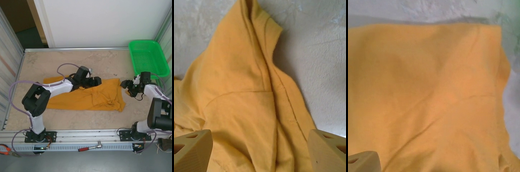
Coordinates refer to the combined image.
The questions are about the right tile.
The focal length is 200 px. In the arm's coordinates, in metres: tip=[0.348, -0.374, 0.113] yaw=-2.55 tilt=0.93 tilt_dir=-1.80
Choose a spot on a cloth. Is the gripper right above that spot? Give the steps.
Cloth: pixel (417, 108)
Where the gripper would land: (383, 140)
Error right in the picture ≈ 0.022 m
Error up in the picture ≈ 0.025 m
Picture right, in the arm's axes = (cos(yaw), sin(yaw)) = (cos(-2.55), sin(-2.55)) = (-0.830, -0.558)
Picture up, in the arm's axes = (-sin(yaw), cos(yaw)) = (0.558, -0.830)
Move = error right · picture right + error up · picture up = 0.022 · (-0.830, -0.558) + 0.025 · (0.558, -0.830) = (-0.004, -0.033) m
New position = tip + move = (0.348, -0.374) + (-0.004, -0.033) = (0.344, -0.407) m
Length of the move = √((-0.004)² + (-0.033)²) = 0.033 m
Lined up (within 0.02 m)? 0.033 ≥ 0.02, so no
